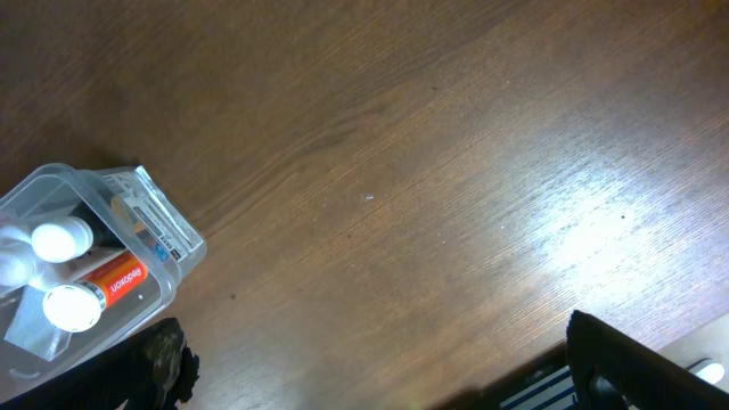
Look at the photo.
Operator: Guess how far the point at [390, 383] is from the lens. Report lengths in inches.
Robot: 16.2 in
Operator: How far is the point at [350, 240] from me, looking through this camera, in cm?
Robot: 37.1 cm
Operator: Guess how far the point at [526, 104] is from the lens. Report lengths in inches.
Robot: 13.3 in
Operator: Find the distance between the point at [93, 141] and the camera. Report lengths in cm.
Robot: 35.1 cm
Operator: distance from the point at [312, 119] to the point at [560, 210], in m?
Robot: 0.255 m
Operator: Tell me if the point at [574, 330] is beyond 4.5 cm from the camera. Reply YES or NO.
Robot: YES
